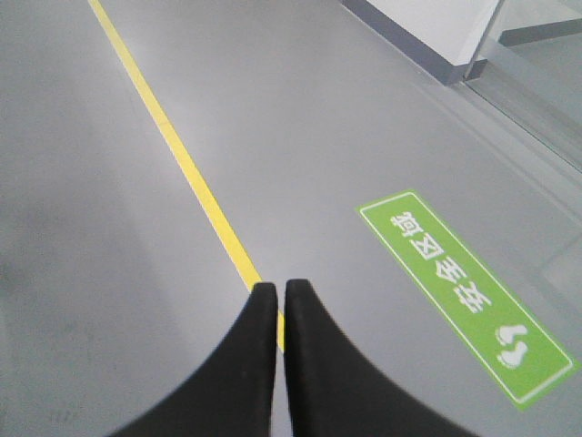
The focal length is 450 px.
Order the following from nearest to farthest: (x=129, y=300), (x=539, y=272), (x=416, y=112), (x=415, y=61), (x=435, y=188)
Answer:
(x=129, y=300)
(x=539, y=272)
(x=435, y=188)
(x=416, y=112)
(x=415, y=61)

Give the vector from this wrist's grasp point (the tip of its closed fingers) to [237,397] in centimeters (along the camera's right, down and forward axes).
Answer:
(-0.7, 0.0, -5.3)

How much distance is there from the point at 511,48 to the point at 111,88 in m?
1.838

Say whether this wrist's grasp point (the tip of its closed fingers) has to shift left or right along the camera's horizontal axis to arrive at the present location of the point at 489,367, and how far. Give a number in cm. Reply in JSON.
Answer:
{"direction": "right", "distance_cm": 57.3}

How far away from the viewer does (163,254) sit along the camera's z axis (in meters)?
1.349

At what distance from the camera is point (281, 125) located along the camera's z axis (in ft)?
6.146

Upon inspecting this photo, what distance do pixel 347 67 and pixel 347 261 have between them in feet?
4.015

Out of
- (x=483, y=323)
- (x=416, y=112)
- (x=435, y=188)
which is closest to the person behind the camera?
(x=483, y=323)

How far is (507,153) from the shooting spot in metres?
1.971

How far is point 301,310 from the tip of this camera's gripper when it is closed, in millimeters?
20

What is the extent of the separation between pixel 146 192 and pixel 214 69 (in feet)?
2.739

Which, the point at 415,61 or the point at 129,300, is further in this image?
the point at 415,61

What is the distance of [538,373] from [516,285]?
0.295 metres

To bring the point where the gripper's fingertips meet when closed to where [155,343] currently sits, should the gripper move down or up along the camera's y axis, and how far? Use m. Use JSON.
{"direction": "down", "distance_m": 0.342}

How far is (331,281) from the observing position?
53.73 inches

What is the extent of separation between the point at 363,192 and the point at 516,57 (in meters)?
1.110

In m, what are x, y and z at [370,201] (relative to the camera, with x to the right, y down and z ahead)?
(0.325, 0.010, 1.631)

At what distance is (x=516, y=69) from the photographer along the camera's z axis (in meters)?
2.123

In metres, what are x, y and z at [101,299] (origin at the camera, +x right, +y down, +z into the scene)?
(-0.486, 0.273, 1.220)

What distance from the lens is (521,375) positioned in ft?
4.072

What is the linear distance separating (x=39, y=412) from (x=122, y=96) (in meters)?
1.240

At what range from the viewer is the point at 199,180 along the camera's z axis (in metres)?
1.583

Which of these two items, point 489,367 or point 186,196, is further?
point 186,196

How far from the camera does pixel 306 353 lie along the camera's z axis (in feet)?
0.270

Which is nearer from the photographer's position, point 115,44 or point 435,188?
point 435,188

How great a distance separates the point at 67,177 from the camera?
1.505 meters

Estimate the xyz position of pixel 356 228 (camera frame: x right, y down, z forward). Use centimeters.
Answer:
(25.9, 9.9, 153.2)
